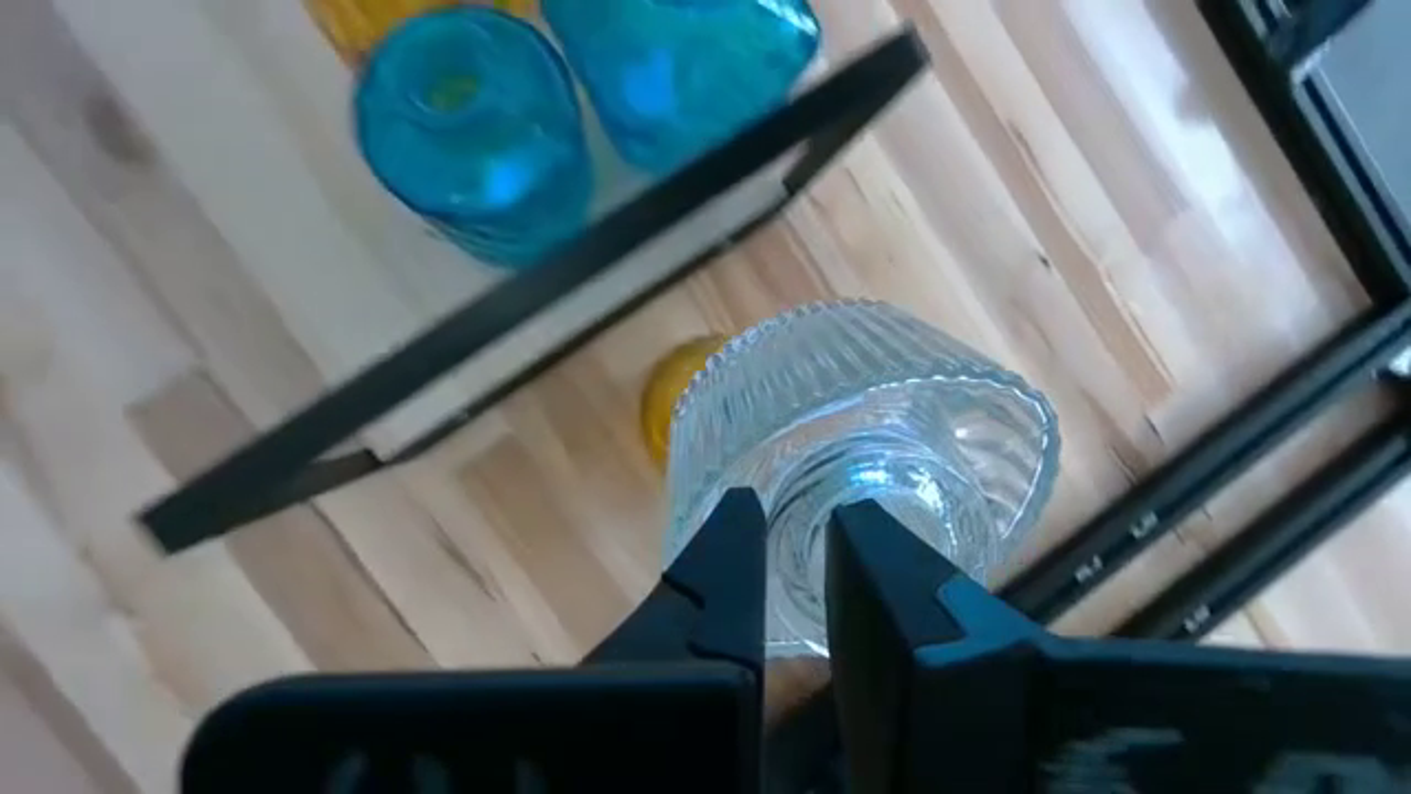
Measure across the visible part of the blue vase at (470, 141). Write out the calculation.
Physical size ≈ 5.9 cm
Endpoints: (399, 195), (565, 71)
Apparent size = √((565 - 399)² + (195 - 71)²) = 207 px
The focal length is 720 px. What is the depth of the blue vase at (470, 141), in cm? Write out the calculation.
Depth = focal length · physical size / apparent size = 720 · 5.9 / 207 = 20.5 cm
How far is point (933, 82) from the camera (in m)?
0.354
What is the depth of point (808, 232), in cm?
34.8
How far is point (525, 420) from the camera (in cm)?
33.2
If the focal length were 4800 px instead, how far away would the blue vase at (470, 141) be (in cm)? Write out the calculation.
Depth = focal length · physical size / apparent size = 4800 · 5.9 / 207 = 136.8 cm
